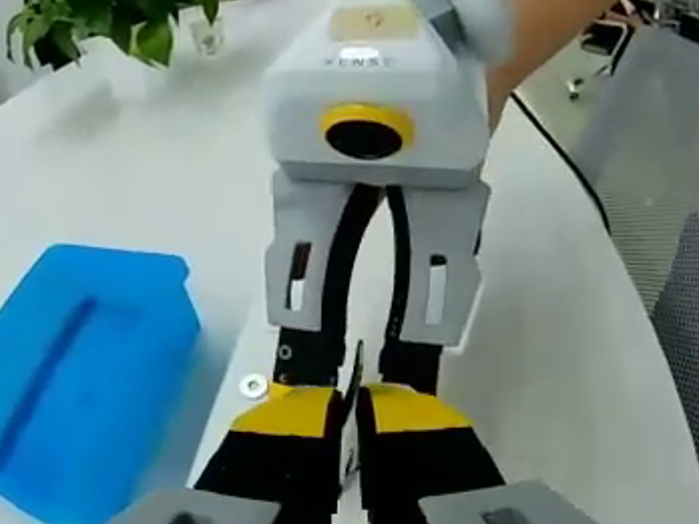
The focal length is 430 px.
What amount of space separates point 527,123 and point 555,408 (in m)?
0.354

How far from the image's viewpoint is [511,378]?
0.218 metres

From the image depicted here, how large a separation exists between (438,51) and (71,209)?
0.416 metres

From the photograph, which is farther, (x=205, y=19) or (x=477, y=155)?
(x=205, y=19)

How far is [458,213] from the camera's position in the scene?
153 mm

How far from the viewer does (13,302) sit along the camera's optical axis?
0.684 feet

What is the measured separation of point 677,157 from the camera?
0.261 metres

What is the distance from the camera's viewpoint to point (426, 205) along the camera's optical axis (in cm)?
15.6

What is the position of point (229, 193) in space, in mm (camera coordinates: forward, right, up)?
(376, -110, 61)

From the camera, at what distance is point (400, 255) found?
0.160 m

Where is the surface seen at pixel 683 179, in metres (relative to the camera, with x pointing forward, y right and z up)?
(0.255, 0.266, 0.053)

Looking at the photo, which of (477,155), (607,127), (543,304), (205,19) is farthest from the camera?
(205,19)

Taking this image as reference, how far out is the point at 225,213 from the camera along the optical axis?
13.84 inches

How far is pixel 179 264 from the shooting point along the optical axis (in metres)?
0.230

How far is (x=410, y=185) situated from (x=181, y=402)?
0.571 ft

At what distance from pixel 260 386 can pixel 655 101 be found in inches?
14.93

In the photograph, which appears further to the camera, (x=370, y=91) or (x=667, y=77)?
(x=667, y=77)

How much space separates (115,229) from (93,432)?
0.205 m

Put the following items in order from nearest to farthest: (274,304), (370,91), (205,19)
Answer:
(370,91) → (274,304) → (205,19)

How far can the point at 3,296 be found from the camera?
27.9cm

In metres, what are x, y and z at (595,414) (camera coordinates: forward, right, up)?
(0.191, 0.131, -0.087)

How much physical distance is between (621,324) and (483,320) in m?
0.094

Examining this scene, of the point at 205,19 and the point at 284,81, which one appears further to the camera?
the point at 205,19
